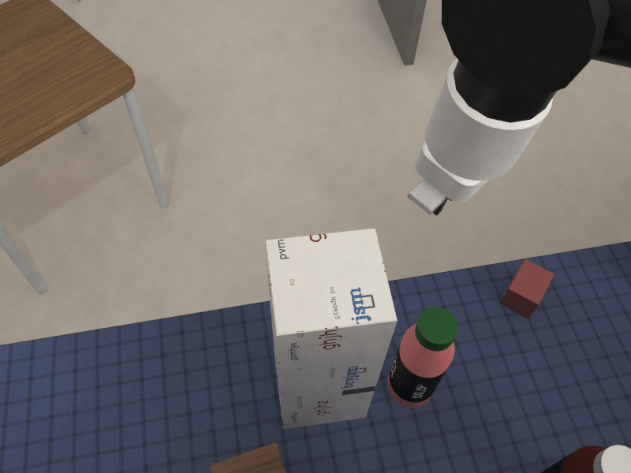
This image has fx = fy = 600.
Let me check the distance from the bottle at (423, 357) to the surface at (620, 426). Measure in metres. Reply in plain English.
=> Best guess: 0.221 m.
What is the depth value of the surface at (592, 465), in metres? Reply in plain English.
=> The depth is 0.416 m.
Could you estimate how far the box at (328, 324) is from the camera, in metres? Reply in plain English.
=> About 0.361 m.
Please estimate how far the block at (527, 288) lies from the box at (328, 324). Measure in metres. Reply in plain English.
=> Approximately 0.290 m.
What is the distance between the camera and the bottle at (423, 357), in metres? Reply in plain English.
=> About 0.457 m.
